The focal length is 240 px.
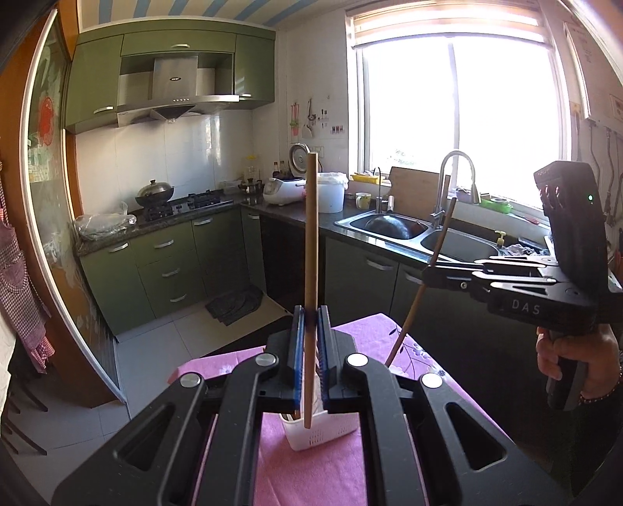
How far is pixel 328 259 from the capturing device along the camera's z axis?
1.188 meters

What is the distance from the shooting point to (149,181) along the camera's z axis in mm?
1626

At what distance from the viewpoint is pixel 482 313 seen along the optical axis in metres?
0.656

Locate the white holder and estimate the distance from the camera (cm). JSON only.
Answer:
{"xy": [323, 432], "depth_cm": 29.7}

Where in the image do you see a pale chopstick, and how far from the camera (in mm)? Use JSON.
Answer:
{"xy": [312, 234], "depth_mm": 121}

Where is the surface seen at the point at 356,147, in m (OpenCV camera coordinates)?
(0.340, -0.769, 1.577)

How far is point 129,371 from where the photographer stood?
1.127 metres

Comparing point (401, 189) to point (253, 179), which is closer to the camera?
point (401, 189)

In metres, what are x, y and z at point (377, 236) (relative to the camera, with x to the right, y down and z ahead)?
(0.293, -0.080, 1.009)

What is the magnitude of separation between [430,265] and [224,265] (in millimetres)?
1818

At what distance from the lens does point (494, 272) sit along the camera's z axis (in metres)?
0.164

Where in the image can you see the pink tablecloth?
(312, 475)

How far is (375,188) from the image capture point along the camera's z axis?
1451mm

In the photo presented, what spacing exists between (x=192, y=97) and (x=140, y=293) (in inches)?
56.51

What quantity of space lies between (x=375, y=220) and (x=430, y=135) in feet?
2.267

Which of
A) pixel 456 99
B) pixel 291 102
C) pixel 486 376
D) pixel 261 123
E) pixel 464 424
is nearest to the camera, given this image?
pixel 464 424

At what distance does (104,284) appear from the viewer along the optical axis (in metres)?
1.165

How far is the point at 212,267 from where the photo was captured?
69.10 inches

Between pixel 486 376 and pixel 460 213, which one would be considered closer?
pixel 486 376

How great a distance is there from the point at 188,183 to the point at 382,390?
7.349ft
